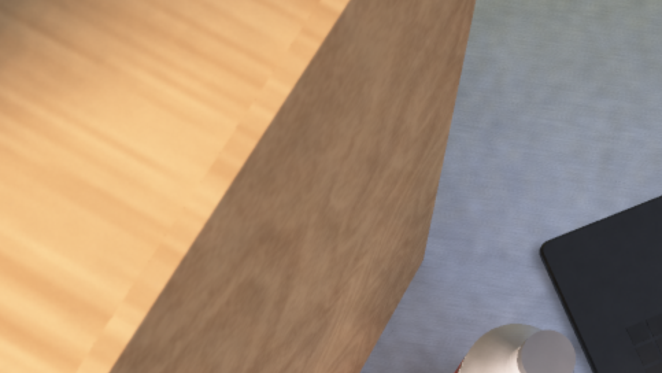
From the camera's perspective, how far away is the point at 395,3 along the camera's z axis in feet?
0.882

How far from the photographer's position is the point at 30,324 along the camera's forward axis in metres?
0.206

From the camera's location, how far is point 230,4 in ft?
0.746

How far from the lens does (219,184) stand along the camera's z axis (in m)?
0.213

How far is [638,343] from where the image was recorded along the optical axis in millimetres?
790
